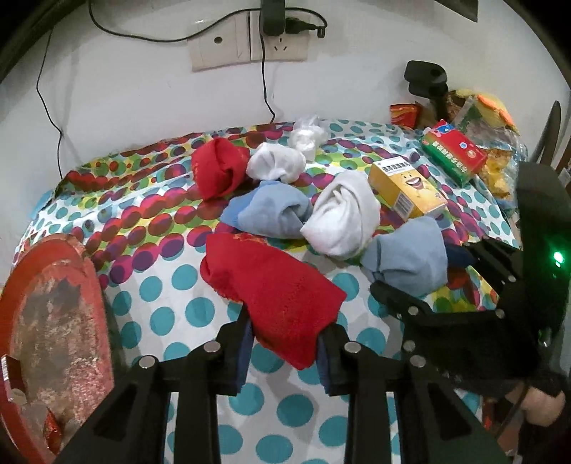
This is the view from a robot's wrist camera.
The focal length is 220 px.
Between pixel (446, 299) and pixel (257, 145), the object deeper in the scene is pixel (257, 145).
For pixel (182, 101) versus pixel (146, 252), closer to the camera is pixel (146, 252).
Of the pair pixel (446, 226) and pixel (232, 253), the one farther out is pixel (446, 226).
